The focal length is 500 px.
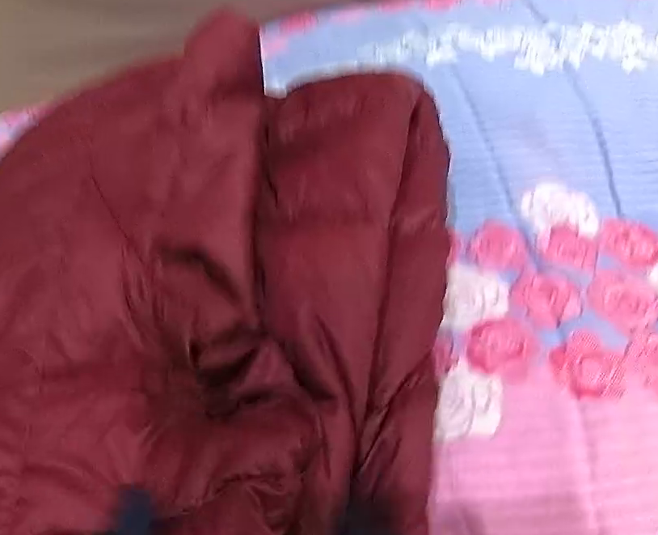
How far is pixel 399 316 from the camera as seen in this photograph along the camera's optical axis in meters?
0.142

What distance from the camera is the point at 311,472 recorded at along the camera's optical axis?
112 mm

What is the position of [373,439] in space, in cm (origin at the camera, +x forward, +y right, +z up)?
(12.5, 1.2, -4.4)

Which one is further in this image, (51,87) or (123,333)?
(51,87)

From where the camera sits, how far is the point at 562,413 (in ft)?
0.502

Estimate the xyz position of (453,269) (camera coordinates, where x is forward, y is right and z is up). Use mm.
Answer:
(216, 55, 1)

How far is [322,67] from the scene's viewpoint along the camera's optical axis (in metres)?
0.349

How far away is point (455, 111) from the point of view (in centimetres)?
27.9

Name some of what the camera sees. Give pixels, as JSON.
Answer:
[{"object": "maroon puffer jacket", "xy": [154, 332]}]

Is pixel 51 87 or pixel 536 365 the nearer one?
pixel 536 365

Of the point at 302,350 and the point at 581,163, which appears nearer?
the point at 302,350

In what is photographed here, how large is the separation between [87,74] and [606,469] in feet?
1.771

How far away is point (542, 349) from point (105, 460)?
15.3 cm

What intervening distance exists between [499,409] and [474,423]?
0.010 metres

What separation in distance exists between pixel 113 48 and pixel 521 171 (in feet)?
1.321

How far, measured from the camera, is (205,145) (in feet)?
0.518

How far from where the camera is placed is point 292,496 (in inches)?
4.19

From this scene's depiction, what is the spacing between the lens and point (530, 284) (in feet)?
0.646
